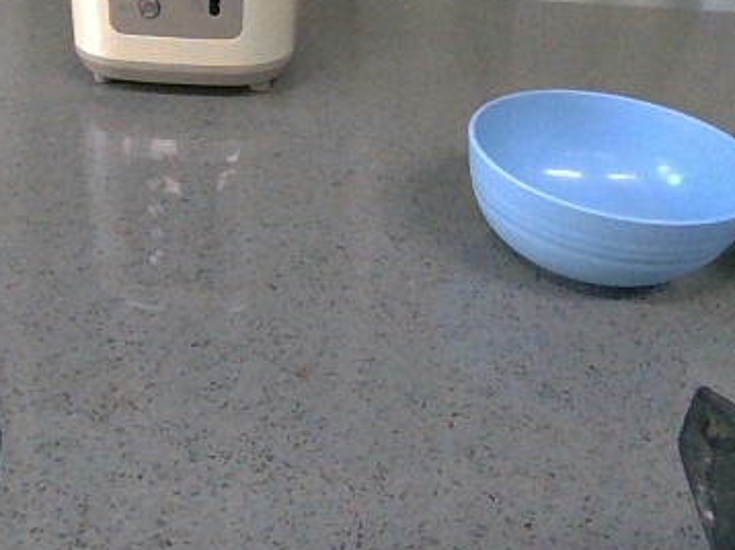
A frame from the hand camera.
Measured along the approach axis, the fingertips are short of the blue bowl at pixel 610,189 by 12.2 in.
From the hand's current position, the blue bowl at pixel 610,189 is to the right.
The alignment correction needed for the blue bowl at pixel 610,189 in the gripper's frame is 7.0 in right and 4.8 in down.
